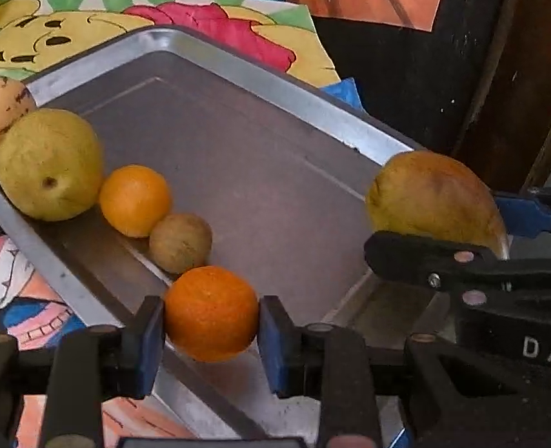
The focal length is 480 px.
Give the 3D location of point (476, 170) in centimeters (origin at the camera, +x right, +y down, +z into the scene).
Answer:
(41.3, -10.2, 91.3)

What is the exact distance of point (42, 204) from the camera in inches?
7.64

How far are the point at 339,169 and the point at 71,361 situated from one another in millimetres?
213

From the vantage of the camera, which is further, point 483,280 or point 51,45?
point 51,45

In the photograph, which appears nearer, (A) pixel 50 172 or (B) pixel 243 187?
(A) pixel 50 172

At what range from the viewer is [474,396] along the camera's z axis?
8.4cm

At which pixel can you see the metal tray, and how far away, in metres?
(271, 144), 0.286 metres

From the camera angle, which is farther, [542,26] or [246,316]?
[542,26]

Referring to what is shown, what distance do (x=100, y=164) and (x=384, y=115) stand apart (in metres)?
0.821

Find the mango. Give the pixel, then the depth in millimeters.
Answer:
(433, 202), 179 millimeters

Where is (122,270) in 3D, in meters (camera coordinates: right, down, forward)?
(-0.069, 0.022, 0.209)

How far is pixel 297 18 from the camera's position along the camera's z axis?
481 mm

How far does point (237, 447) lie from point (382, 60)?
2.907ft

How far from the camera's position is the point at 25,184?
18.9 cm

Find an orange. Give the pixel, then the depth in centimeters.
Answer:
[211,313], 14.3 centimeters

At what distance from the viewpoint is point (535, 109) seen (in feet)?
2.359

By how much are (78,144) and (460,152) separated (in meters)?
0.922

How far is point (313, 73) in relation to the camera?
1.261 ft

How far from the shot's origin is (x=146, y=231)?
0.693 ft

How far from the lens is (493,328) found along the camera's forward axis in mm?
117
